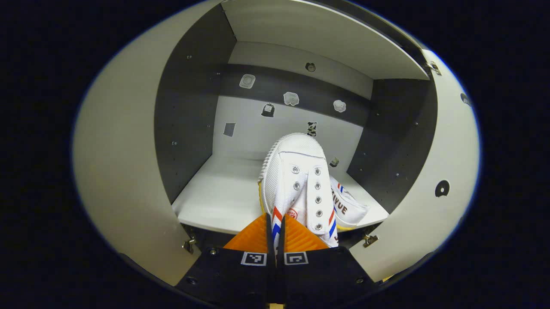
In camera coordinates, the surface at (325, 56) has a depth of 23.8 cm.
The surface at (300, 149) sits 16.2 cm from the camera.
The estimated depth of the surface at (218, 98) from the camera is 27.5 cm.
